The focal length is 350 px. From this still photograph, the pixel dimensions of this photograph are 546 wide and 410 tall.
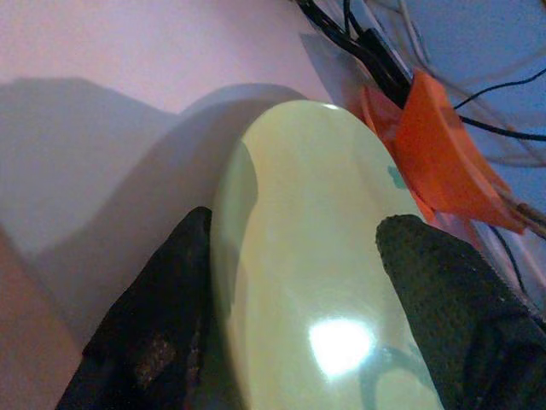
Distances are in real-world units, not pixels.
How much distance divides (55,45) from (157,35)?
47mm

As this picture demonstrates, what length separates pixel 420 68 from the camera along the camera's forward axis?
0.456 meters

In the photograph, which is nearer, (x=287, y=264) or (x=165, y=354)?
(x=165, y=354)

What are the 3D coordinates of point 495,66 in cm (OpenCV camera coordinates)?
(28.0, -18.0, 42.0)

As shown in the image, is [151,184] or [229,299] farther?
[151,184]

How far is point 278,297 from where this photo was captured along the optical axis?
0.376 feet

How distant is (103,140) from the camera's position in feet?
0.341

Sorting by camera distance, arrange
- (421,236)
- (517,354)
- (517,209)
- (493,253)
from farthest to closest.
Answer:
1. (493,253)
2. (517,209)
3. (421,236)
4. (517,354)

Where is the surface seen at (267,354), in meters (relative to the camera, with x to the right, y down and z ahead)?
(-0.001, 0.042, 0.099)

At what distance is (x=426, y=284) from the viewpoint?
76mm

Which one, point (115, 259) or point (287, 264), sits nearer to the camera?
point (115, 259)

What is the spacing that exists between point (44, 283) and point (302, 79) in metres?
0.220

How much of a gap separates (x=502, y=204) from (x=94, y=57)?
0.281m

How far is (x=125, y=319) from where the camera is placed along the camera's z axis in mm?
62

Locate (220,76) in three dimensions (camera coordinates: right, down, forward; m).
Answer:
(-0.025, -0.065, 0.167)

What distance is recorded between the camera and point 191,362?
66mm

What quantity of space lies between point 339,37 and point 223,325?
13.07 inches

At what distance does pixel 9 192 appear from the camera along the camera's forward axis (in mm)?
81

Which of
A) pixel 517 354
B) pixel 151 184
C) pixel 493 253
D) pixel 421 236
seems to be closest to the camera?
pixel 517 354

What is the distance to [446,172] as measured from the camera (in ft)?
0.864

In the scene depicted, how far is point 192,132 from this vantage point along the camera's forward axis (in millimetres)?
133

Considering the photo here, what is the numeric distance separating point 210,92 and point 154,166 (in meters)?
0.058

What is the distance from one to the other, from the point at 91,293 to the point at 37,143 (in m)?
0.043
